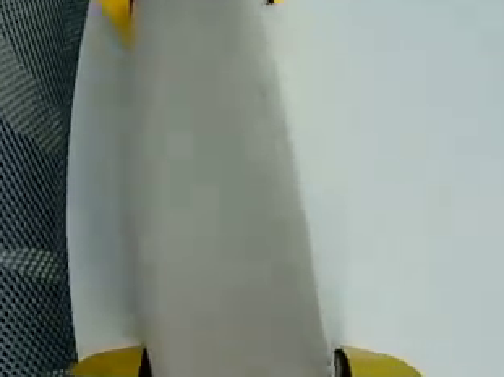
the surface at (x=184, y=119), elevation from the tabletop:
0.025 m.
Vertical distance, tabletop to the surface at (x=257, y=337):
0.027 m.
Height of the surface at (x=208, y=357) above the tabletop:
0.028 m.
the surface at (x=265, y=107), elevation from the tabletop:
0.021 m.
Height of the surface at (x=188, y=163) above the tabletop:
0.025 m.
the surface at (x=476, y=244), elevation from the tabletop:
0.000 m.
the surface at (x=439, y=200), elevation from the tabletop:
0.000 m.
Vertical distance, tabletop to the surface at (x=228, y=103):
0.024 m.
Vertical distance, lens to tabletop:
0.131 m.
